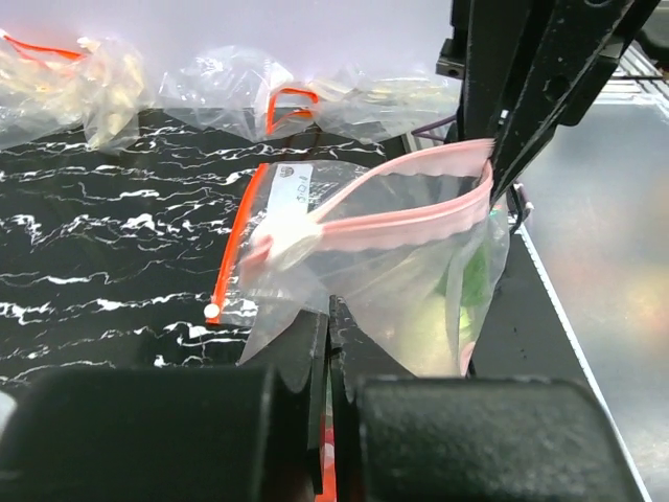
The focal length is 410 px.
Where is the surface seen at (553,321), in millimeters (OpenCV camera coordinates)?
(253, 78, 471)

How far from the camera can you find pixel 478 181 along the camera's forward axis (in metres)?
0.17

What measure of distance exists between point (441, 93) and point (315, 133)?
20.5cm

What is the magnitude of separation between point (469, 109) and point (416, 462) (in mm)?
168

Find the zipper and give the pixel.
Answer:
(408,214)

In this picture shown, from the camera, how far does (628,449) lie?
15.39 inches

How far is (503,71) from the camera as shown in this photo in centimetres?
15.7

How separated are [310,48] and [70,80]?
38.5 cm

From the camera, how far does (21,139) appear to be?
0.61 metres

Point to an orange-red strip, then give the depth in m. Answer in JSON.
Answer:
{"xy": [238, 235], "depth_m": 0.512}

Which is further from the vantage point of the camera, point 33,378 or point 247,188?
point 247,188

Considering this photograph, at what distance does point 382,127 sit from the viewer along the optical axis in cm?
62.3

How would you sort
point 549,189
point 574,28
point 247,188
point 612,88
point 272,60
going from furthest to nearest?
1. point 612,88
2. point 272,60
3. point 549,189
4. point 247,188
5. point 574,28

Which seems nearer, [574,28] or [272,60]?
[574,28]

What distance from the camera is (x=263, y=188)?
56.0 cm

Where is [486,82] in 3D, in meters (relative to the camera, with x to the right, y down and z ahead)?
(0.060, -0.069, 0.162)

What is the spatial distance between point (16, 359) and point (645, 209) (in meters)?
0.83

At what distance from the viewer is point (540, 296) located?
1.614 ft

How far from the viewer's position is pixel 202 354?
429 millimetres
